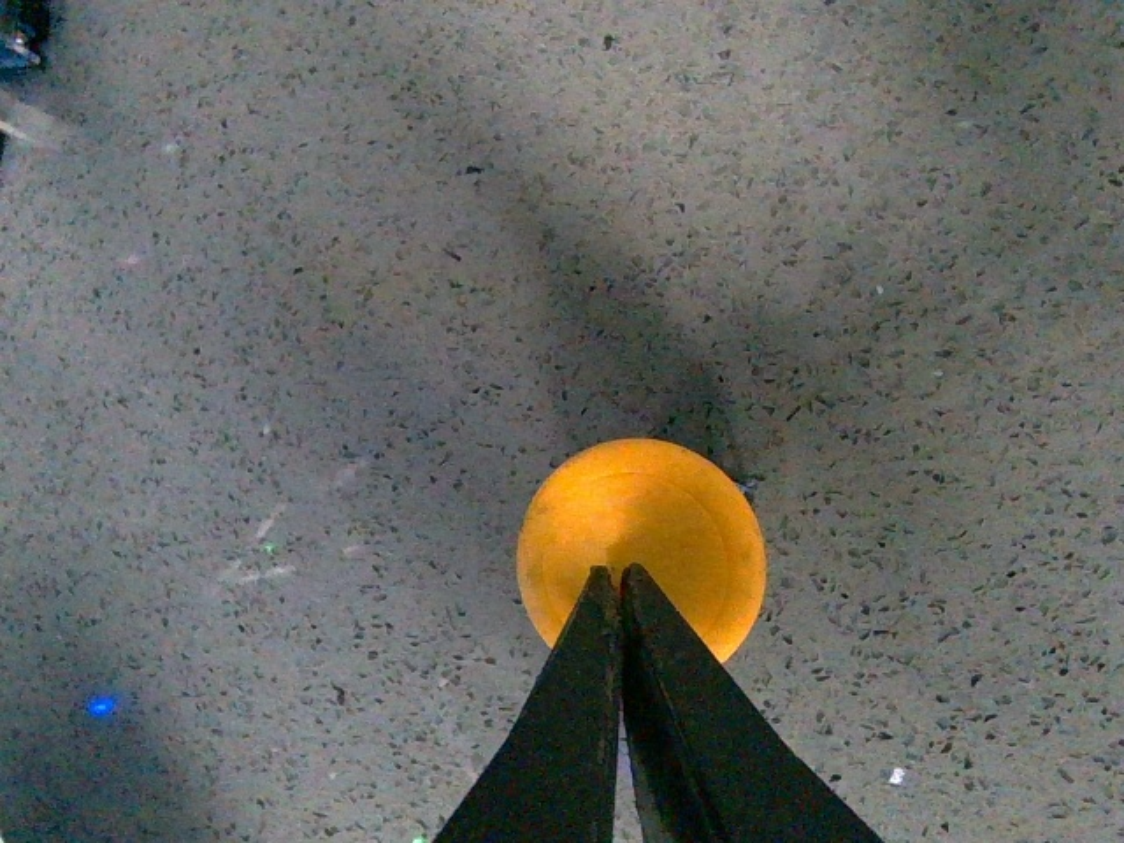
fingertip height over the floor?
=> 77 mm.
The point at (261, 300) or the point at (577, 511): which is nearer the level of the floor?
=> The point at (261, 300).
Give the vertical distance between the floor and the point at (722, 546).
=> 74 mm.
